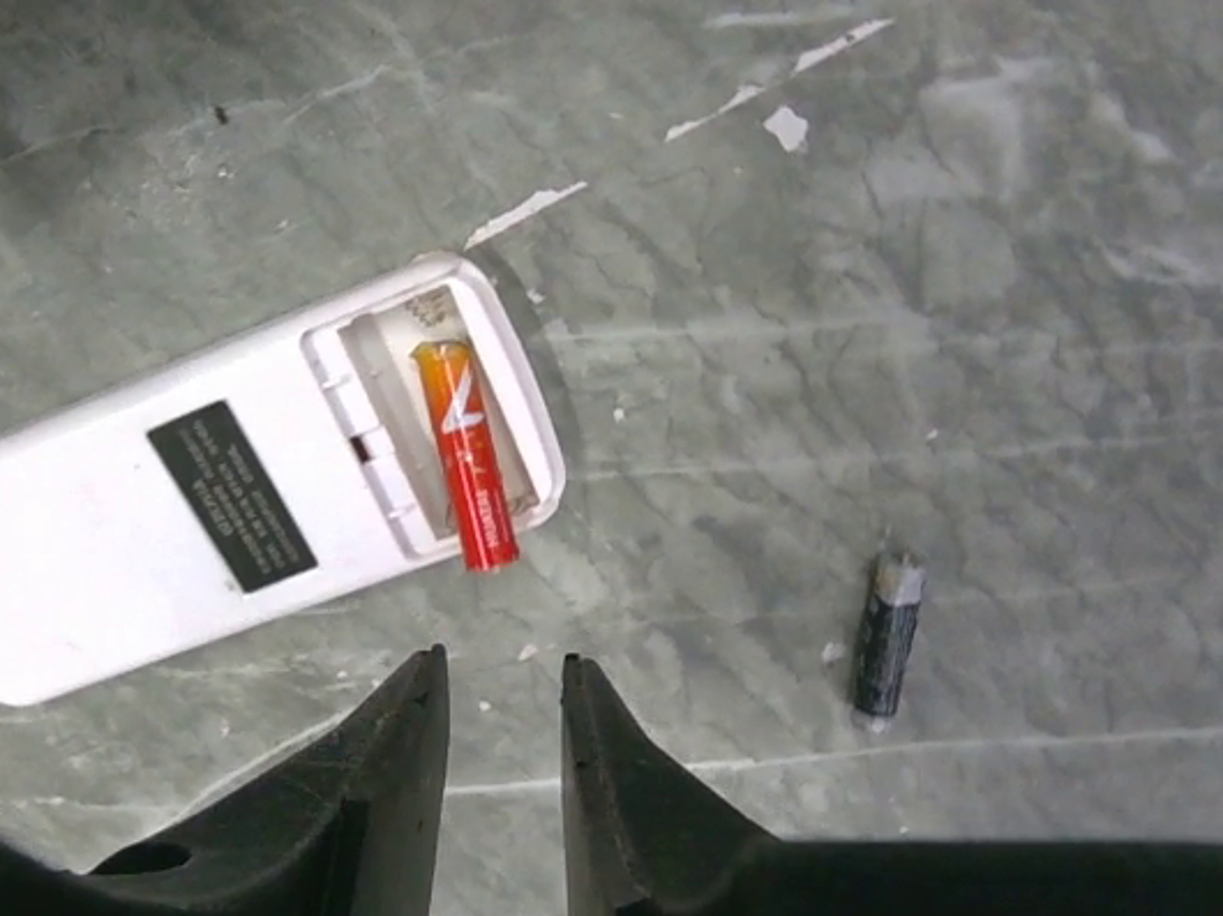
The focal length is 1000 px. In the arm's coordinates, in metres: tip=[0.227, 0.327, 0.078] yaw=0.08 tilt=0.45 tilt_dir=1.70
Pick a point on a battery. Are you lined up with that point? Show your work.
Battery: at (462, 437)
Spot straight below the gripper: (515, 562)
Gap right in the image ≈ -0.010 m
Gap up in the image ≈ 0.022 m
Image right, in the arm's axes = (cos(yaw), sin(yaw)) = (cos(0.08), sin(0.08)) = (0.997, 0.080)
Image up, in the arm's axes = (-sin(yaw), cos(yaw)) = (-0.080, 0.997)
Move = gap right × image right + gap up × image up = -0.010 × (0.997, 0.080) + 0.022 × (-0.080, 0.997) = (-0.012, 0.021) m
Goal = tip + move = (0.227, 0.327) + (-0.012, 0.021) = (0.215, 0.348) m
Length of the move = √((-0.012)² + 0.021²) = 0.024 m
Lined up (within 0.02 m)? 0.024 ≥ 0.02, so no
